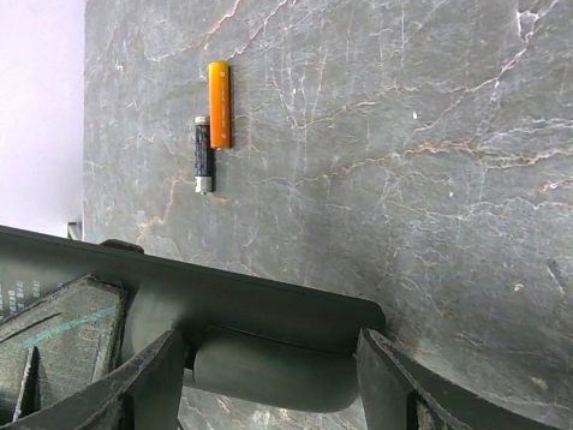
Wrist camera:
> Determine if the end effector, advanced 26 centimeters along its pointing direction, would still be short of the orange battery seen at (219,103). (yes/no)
No
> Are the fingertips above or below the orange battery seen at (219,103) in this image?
The fingertips appear below the orange battery seen at (219,103) in the image.
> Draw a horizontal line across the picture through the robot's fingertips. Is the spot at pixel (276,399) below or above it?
The spot at pixel (276,399) appears below the robot's fingertips in the picture.
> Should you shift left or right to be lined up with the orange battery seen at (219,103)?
The answer is left.
